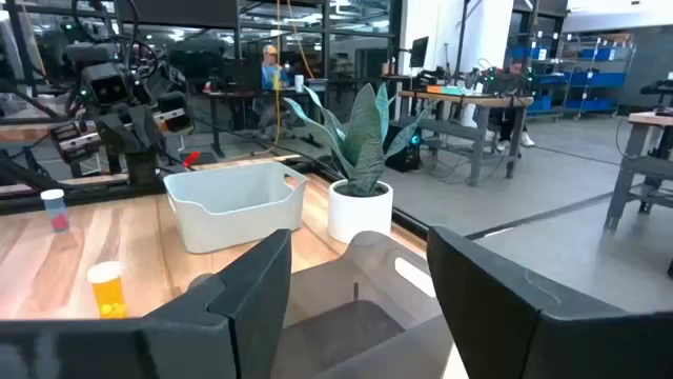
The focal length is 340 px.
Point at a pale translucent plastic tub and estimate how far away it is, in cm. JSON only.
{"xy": [242, 187], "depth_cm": 60.6}
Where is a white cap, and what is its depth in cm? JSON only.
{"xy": [53, 194], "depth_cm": 51.5}
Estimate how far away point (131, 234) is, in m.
0.520
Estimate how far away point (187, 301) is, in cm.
6.2
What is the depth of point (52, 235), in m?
0.512
